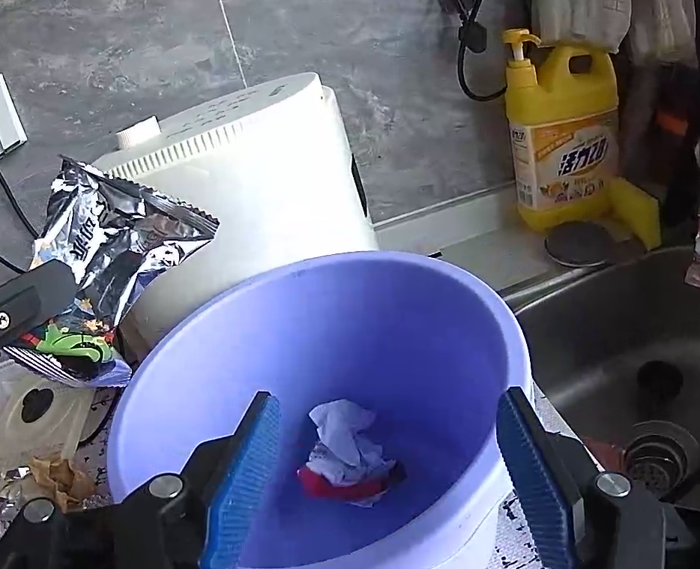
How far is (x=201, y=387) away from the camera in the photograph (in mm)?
259

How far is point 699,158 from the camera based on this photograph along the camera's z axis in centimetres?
38.0

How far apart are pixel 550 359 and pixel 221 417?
377 mm

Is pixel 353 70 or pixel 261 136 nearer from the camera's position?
pixel 261 136

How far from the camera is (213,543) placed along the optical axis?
0.223 feet

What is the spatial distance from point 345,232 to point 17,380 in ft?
1.867

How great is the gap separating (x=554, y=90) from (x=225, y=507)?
0.496m

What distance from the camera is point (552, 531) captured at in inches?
2.79

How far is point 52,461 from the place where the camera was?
1.232 feet

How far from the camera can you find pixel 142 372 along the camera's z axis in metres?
0.228

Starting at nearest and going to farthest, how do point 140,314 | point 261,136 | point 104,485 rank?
point 261,136 < point 140,314 < point 104,485

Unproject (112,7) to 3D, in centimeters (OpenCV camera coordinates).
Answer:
(-25.5, -28.6, 37.1)

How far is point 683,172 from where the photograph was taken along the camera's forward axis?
1.551 ft

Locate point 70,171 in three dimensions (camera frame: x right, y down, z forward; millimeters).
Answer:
(-114, -45, 157)

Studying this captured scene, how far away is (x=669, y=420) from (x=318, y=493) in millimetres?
417

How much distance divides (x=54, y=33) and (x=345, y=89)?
0.340 meters

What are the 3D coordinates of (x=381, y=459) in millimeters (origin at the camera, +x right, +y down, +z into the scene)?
(21, 122, 305)

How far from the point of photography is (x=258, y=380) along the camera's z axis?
29.0 cm

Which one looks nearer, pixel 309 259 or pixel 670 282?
pixel 309 259

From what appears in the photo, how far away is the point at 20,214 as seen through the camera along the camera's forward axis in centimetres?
44.3

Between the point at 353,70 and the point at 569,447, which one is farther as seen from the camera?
the point at 353,70

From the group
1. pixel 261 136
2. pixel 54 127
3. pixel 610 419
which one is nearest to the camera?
pixel 261 136

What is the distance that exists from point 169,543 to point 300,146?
0.785ft
